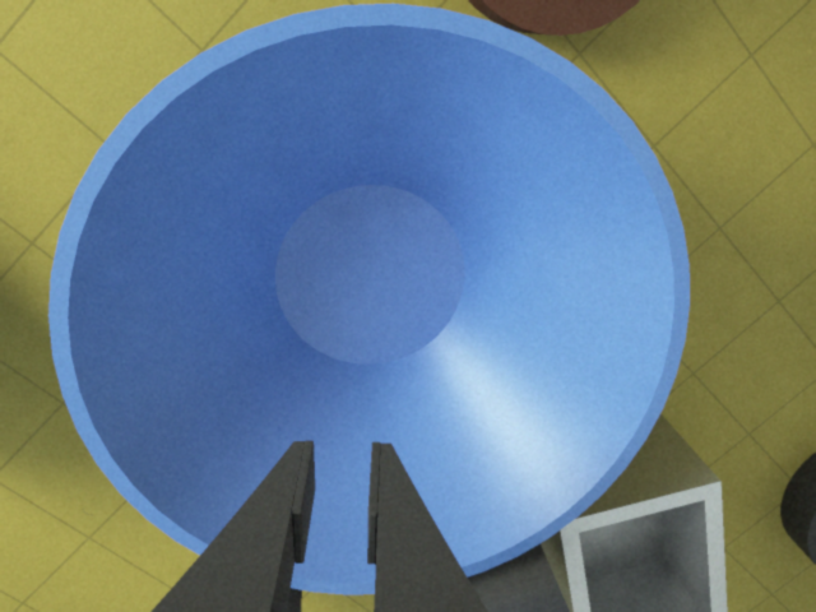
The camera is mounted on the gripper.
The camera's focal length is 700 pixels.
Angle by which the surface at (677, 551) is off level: 90°
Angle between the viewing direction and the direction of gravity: 23°
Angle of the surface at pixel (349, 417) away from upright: 42°
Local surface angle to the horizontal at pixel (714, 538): 1°
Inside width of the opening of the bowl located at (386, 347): 0.165 m
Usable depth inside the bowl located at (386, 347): 0.056 m
